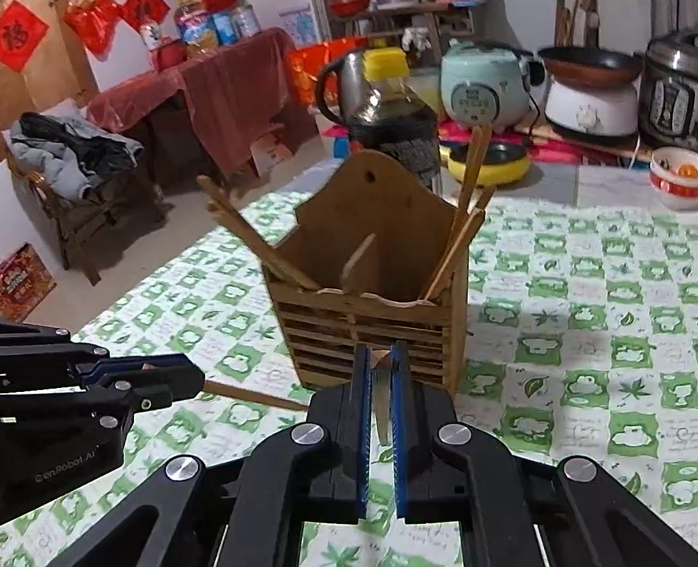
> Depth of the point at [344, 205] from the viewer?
The distance from the camera to the point at [344, 205] is 308 millimetres.
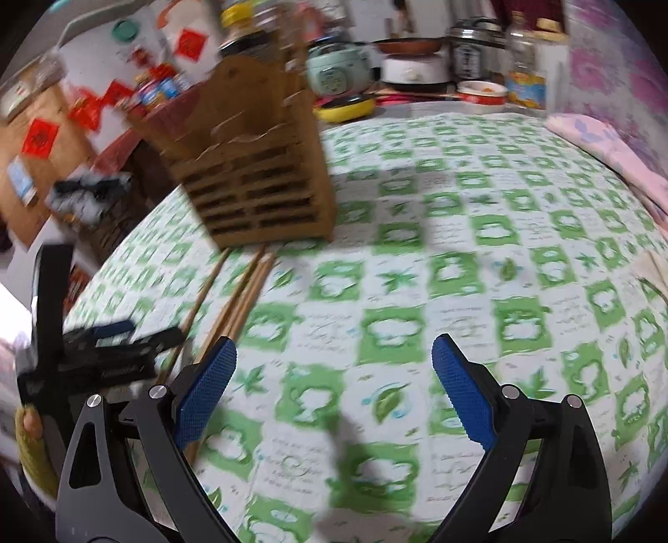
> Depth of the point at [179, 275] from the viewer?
The distance from the camera to the point at [179, 275] is 268 millimetres.
